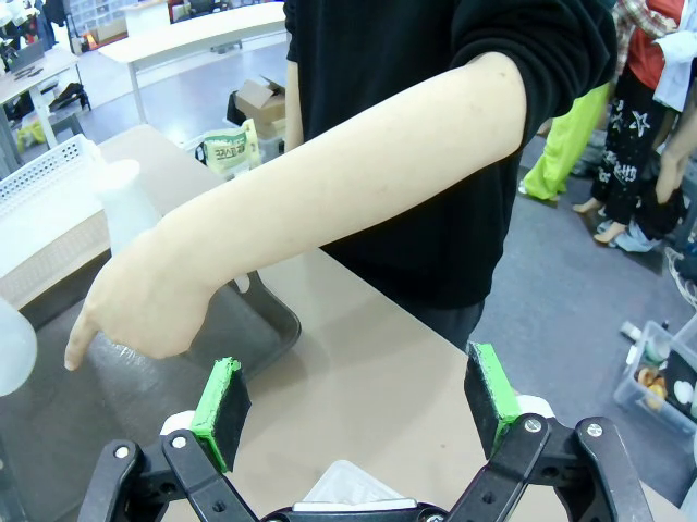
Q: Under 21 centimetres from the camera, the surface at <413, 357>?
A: no
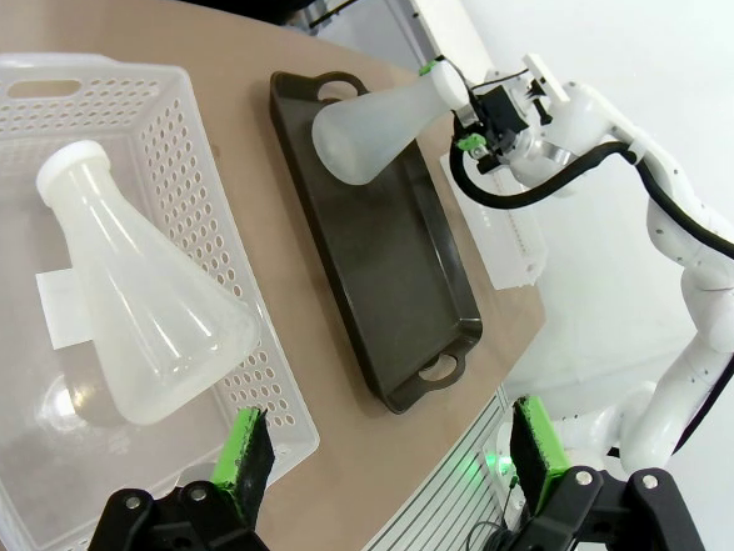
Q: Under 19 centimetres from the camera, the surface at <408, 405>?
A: no
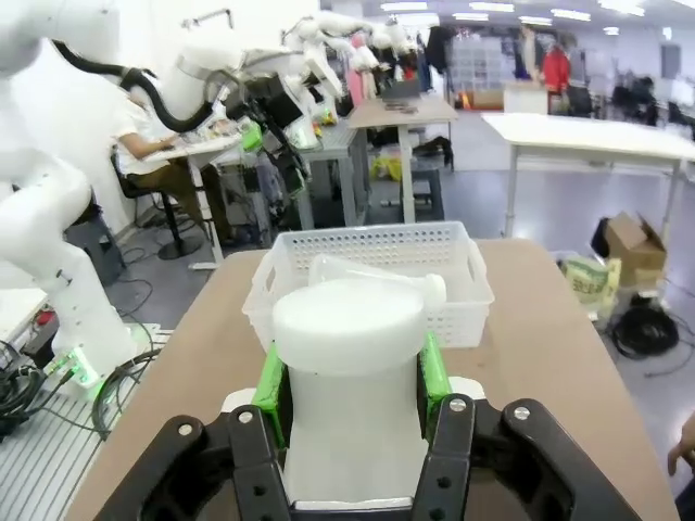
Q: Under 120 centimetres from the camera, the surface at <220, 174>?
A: no
